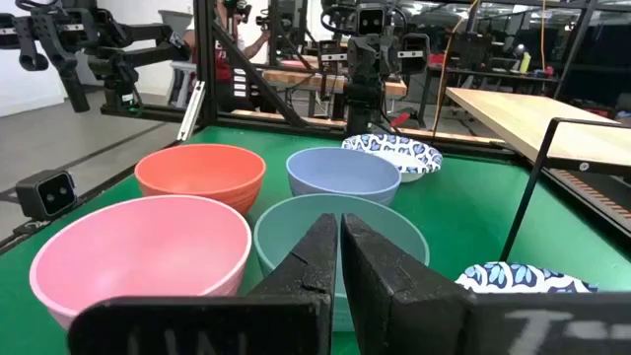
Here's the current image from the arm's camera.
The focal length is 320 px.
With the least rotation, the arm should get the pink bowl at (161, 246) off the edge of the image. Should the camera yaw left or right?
right
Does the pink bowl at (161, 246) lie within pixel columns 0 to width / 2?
yes
